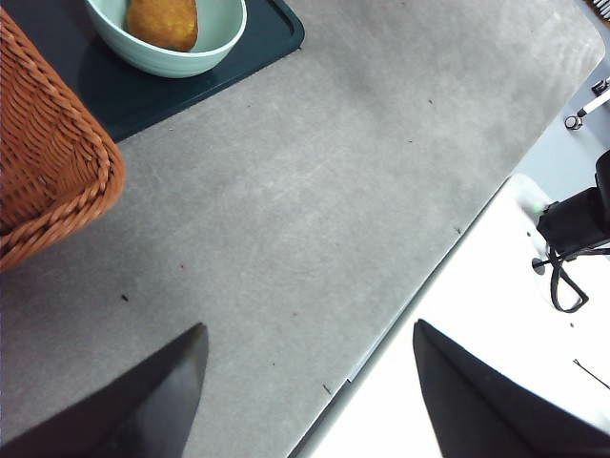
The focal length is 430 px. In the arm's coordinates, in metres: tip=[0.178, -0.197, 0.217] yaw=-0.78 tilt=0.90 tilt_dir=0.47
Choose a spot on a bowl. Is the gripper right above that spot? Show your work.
Bowl: at (221, 18)
Going straight down, the gripper lands at: (202, 405)
Gap right in the picture ≈ -0.025 m, after correcting for the viewing angle (in raw pixels, the point is right of the landing spot)
Gap up in the picture ≈ 0.300 m
Picture right, in the arm's axes = (cos(yaw), sin(yaw)) = (cos(-0.78), sin(-0.78)) = (0.711, -0.703)
Picture up, in the arm's axes = (-sin(yaw), cos(yaw)) = (0.703, 0.711)
Move = gap right × picture right + gap up × picture up = -0.025 × (0.711, -0.703) + 0.300 × (0.703, 0.711) = (0.193, 0.231) m
Goal = tip + move = (0.178, -0.197) + (0.193, 0.231) = (0.371, 0.034) m
Distance to move = √(0.193² + 0.231²) = 0.301 m
Lined up (within 0.02 m)? 0.301 ≥ 0.02, so no
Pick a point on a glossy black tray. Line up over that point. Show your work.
Glossy black tray: at (128, 99)
Going straight down, the gripper lands at: (202, 405)
Gap right in the picture ≈ -0.085 m
Gap up in the picture ≈ 0.218 m
Picture right, in the arm's axes = (cos(yaw), sin(yaw)) = (cos(-0.78), sin(-0.78)) = (0.711, -0.703)
Picture up, in the arm's axes = (-sin(yaw), cos(yaw)) = (0.703, 0.711)
Move = gap right × picture right + gap up × picture up = -0.085 × (0.711, -0.703) + 0.218 × (0.703, 0.711) = (0.093, 0.215) m
Goal = tip + move = (0.178, -0.197) + (0.093, 0.215) = (0.271, 0.018) m
Distance to move = √(0.093² + 0.215²) = 0.234 m
Already lined up (within 0.02 m)? 0.234 ≥ 0.02, so no
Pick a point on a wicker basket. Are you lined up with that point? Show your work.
Wicker basket: at (62, 169)
Going straight down, the gripper lands at: (202, 405)
Gap right in the picture ≈ -0.108 m
Gap up in the picture ≈ 0.131 m
Picture right, in the arm's axes = (cos(yaw), sin(yaw)) = (cos(-0.78), sin(-0.78)) = (0.711, -0.703)
Picture up, in the arm's axes = (-sin(yaw), cos(yaw)) = (0.703, 0.711)
Move = gap right × picture right + gap up × picture up = -0.108 × (0.711, -0.703) + 0.131 × (0.703, 0.711) = (0.015, 0.169) m
Goal = tip + move = (0.178, -0.197) + (0.015, 0.169) = (0.193, -0.028) m
Distance to move = √(0.015² + 0.169²) = 0.170 m
Lined up (within 0.02 m)? 0.170 ≥ 0.02, so no
